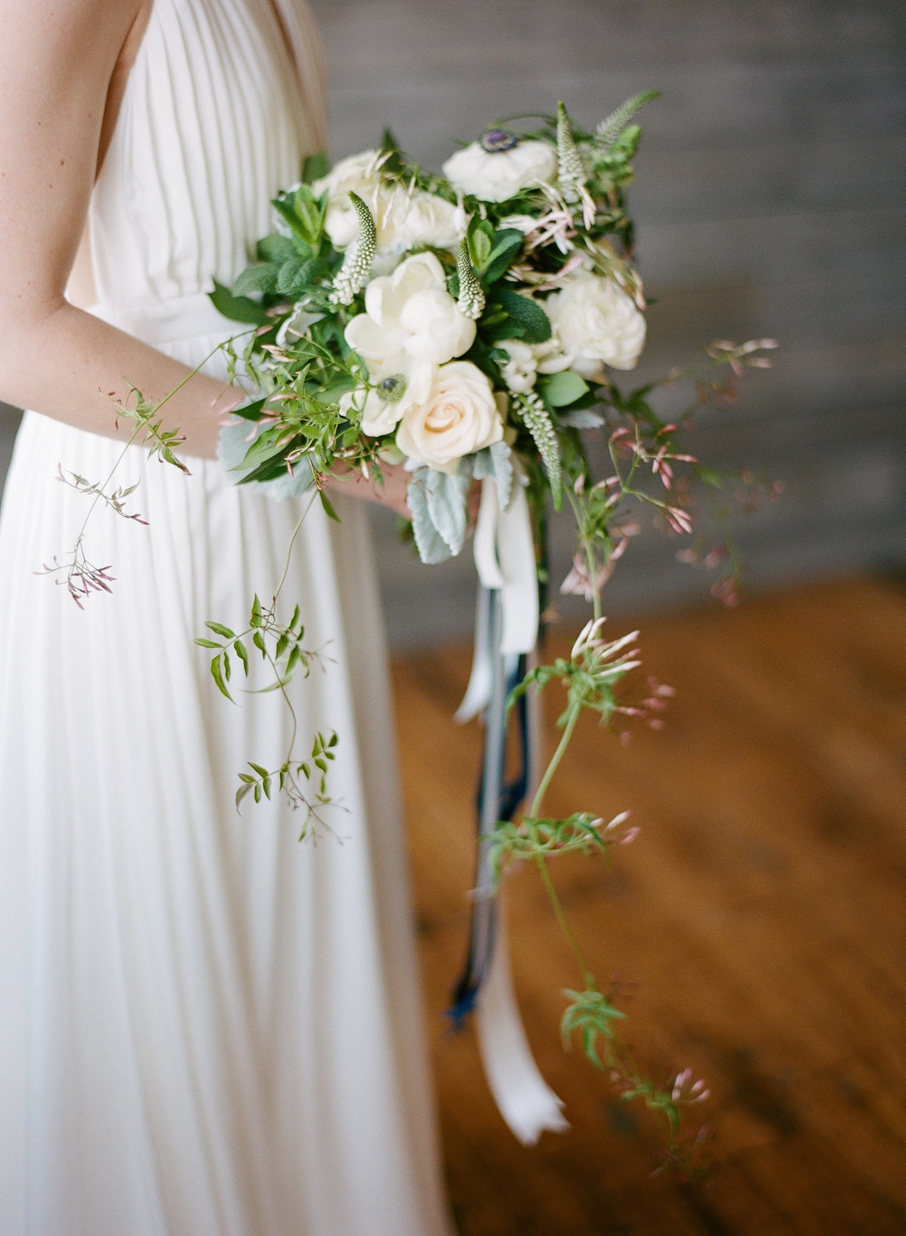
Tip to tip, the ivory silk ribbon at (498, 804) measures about 1.6 ft.
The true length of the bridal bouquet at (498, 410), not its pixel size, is 2.0 ft.
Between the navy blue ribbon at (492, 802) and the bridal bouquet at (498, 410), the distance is 1.1 ft.
